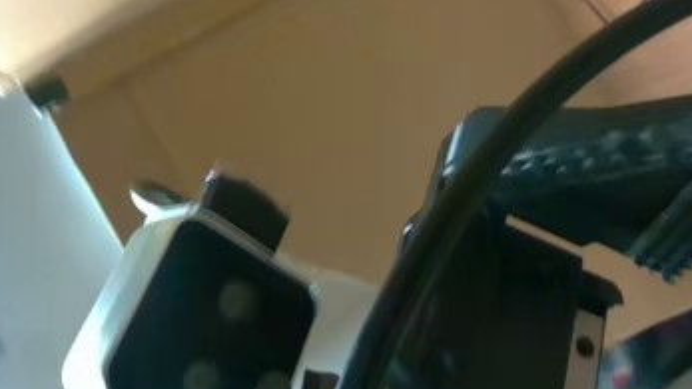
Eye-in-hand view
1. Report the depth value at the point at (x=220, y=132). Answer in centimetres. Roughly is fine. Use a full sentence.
The camera is separated from the point at (x=220, y=132) by 100 cm.
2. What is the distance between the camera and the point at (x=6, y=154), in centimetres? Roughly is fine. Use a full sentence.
Relative to the camera, the point at (x=6, y=154) sits at a depth of 228 cm.
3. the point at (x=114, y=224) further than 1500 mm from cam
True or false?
False
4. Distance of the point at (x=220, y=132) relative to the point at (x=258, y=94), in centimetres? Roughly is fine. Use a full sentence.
Measured point to point, the point at (x=258, y=94) and the point at (x=220, y=132) are 8 cm apart.
